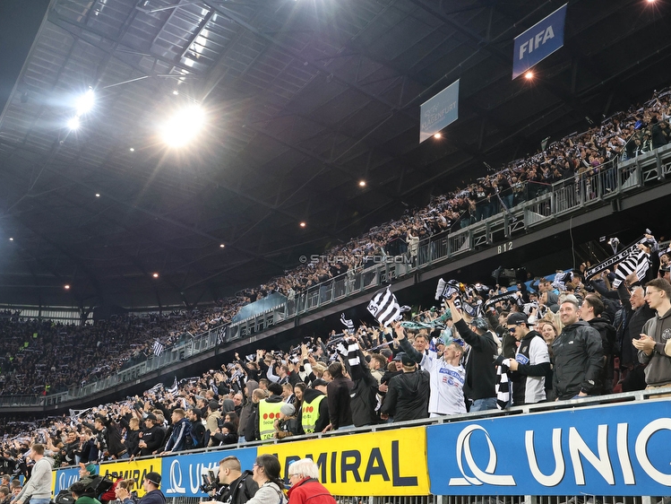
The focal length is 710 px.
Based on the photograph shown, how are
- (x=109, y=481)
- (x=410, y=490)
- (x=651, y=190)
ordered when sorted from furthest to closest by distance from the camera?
(x=651, y=190), (x=109, y=481), (x=410, y=490)

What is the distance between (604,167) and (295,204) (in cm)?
1944

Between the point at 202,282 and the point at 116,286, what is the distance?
6953mm

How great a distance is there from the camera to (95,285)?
4992cm

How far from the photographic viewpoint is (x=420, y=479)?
24.6 feet

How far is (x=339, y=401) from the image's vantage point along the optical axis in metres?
9.58

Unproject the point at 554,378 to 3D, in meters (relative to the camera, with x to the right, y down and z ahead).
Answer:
(2.25, 1.30, 7.26)

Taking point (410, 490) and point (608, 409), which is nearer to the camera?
point (608, 409)

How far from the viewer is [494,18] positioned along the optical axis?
20.9 metres

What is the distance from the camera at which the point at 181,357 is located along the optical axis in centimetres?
3479

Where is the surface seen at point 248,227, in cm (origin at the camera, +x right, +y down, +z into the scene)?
(-467, -132, 3868)

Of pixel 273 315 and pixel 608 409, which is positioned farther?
pixel 273 315

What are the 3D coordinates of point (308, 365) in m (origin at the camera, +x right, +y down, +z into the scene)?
(-0.49, 2.08, 13.11)

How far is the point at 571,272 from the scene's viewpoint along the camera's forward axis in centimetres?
1347

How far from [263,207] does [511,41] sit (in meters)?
17.1

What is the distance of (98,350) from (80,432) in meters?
25.7

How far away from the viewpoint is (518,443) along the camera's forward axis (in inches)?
250

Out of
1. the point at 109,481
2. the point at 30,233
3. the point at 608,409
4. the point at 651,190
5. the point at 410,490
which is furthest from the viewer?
the point at 30,233

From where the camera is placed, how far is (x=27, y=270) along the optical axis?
4976 cm

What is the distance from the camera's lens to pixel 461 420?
24.1 feet

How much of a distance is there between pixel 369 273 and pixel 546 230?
8.27 metres

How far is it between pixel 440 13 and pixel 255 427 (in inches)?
530

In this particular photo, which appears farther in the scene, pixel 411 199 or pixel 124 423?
pixel 411 199
